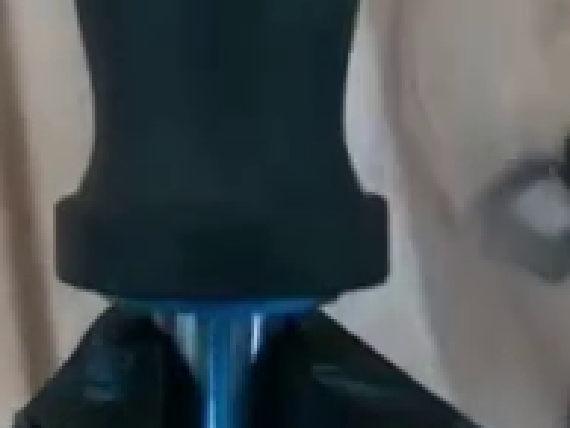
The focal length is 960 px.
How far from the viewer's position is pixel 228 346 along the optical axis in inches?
3.42

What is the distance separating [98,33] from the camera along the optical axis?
87mm

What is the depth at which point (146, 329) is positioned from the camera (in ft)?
0.295

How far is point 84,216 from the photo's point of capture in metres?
0.090

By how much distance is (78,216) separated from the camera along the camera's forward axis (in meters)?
0.090

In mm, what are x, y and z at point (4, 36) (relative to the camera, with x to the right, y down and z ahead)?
(-39, -24, 126)

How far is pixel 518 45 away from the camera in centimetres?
13.8

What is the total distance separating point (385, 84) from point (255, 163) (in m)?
0.052

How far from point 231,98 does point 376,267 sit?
0.071 feet

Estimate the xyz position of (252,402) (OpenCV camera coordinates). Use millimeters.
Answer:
(-3, 17, 89)

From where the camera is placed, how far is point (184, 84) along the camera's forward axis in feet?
0.280

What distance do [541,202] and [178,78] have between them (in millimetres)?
72

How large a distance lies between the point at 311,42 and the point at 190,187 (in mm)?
17

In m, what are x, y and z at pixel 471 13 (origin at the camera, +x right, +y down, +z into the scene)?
(0.025, -0.028, 0.136)

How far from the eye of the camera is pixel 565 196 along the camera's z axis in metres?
0.141

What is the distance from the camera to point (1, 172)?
0.128m
